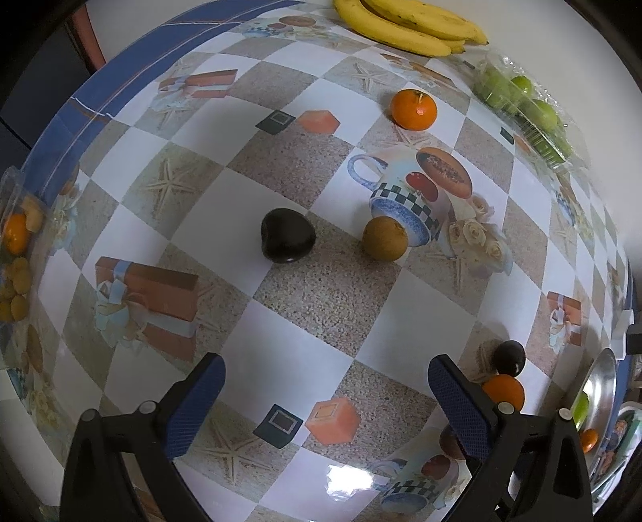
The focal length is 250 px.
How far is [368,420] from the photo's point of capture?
0.129 m

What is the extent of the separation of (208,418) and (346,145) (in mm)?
200

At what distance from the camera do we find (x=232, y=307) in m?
0.131

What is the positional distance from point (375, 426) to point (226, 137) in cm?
21.9

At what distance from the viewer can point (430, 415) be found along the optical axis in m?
0.133

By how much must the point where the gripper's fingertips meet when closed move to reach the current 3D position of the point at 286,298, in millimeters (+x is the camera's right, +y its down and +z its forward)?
(-21, -26, 5)

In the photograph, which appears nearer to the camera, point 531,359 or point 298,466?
point 298,466

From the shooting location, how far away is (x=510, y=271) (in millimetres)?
156

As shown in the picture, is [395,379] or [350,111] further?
[350,111]

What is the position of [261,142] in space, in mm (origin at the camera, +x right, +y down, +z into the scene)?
(-45, -98, 149)

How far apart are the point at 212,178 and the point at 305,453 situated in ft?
0.603

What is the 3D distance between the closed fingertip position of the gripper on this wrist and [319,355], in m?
0.007

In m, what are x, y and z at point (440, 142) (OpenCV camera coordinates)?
(0.097, -0.117, 0.167)

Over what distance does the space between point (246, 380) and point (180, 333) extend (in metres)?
0.048

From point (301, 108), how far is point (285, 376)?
7.47 inches

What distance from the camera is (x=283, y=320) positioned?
133 millimetres

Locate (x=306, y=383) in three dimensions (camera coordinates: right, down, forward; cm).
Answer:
(-1.0, 5.6, 12.9)

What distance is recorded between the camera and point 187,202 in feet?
0.450

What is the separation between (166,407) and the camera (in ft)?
0.203

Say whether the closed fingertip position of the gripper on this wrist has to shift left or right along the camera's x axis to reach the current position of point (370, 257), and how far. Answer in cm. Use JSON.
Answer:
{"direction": "right", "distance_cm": 2.7}

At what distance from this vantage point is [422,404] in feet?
0.439

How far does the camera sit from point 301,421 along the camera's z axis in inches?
4.89

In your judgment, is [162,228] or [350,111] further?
[350,111]

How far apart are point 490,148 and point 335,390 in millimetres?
251

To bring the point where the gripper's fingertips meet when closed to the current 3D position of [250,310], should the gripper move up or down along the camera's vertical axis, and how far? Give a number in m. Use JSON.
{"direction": "up", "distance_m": 0.019}
